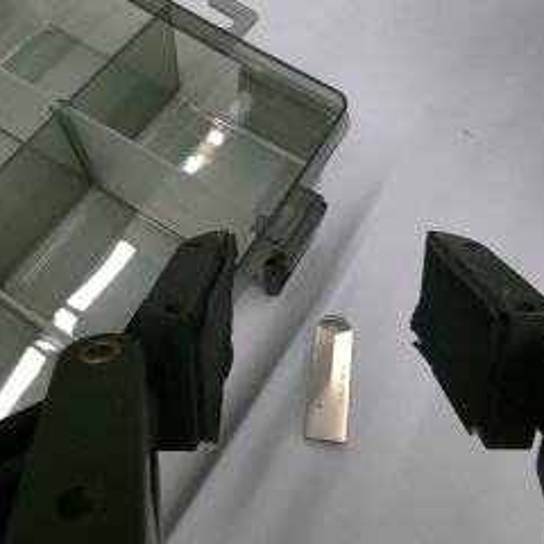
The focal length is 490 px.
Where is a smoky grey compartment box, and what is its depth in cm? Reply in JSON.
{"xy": [46, 171], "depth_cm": 14.0}
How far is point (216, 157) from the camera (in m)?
0.18
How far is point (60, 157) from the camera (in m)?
0.14
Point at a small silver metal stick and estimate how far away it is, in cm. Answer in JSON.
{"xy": [332, 377], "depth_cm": 15.2}
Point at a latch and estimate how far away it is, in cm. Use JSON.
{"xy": [293, 241], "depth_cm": 13.6}
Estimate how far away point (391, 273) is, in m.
0.17
